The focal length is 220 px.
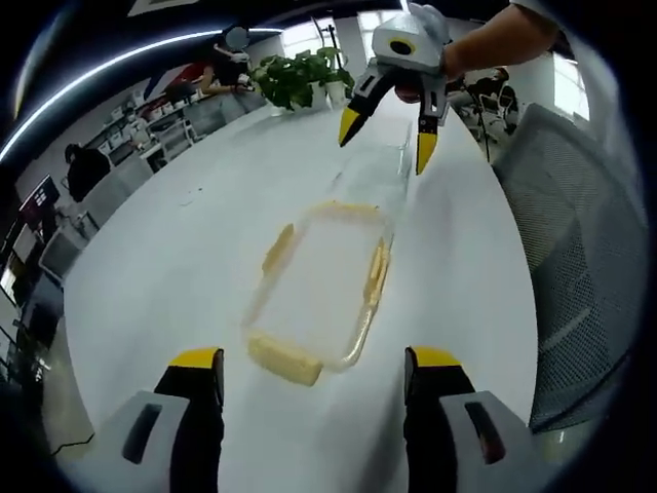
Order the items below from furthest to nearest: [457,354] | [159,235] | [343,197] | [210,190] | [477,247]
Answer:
[210,190] > [159,235] > [343,197] > [477,247] > [457,354]

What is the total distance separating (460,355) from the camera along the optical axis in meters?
0.133

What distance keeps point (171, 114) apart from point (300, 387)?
13.033 ft

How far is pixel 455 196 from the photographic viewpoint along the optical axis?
258 mm

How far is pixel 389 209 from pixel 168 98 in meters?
4.092

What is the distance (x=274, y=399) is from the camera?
0.453ft

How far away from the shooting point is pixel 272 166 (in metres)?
0.416

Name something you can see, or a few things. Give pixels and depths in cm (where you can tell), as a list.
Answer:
- white bench (185, 257): 27.5 cm
- food container (320, 292): 19.8 cm
- grey mesh chair (575, 257)
- green leafy plant (300, 77): 57.9 cm

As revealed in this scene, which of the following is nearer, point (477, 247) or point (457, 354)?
point (457, 354)

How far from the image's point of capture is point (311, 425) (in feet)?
0.395

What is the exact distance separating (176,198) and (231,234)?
0.303 meters

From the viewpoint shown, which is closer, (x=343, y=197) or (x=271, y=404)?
(x=271, y=404)

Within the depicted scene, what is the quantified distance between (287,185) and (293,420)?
325 mm

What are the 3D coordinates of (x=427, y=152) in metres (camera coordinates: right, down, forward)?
(0.112, -0.104, 0.198)

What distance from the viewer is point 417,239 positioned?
22.1 cm

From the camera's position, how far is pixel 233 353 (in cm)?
16.9

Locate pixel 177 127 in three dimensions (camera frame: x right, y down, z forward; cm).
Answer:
(-172.7, -142.5, 182.1)

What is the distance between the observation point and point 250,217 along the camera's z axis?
0.305m
